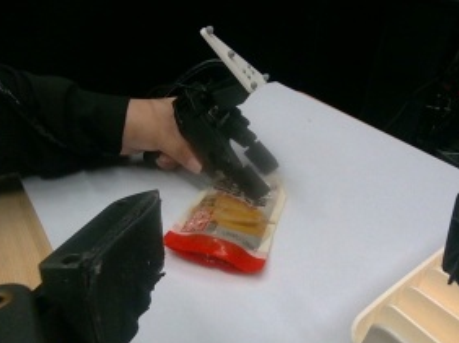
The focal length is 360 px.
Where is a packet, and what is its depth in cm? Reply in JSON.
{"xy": [218, 236], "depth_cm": 31.5}
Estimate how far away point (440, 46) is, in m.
1.43
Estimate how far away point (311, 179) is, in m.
0.45
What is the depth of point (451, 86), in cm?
173.7
